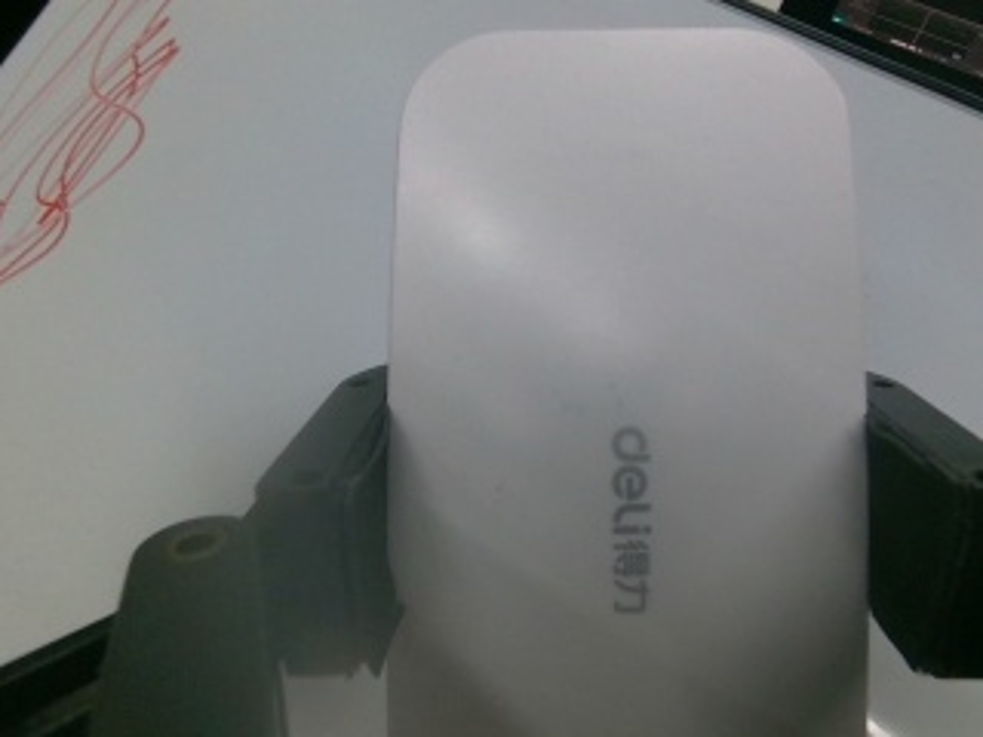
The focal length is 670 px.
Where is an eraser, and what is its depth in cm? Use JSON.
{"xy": [625, 382], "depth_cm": 8.2}
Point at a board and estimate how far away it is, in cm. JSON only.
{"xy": [210, 277], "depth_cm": 21.5}
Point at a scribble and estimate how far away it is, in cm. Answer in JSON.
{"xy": [47, 152], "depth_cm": 24.8}
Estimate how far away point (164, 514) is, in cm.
19.8
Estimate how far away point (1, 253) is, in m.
0.242
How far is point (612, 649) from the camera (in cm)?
8.0
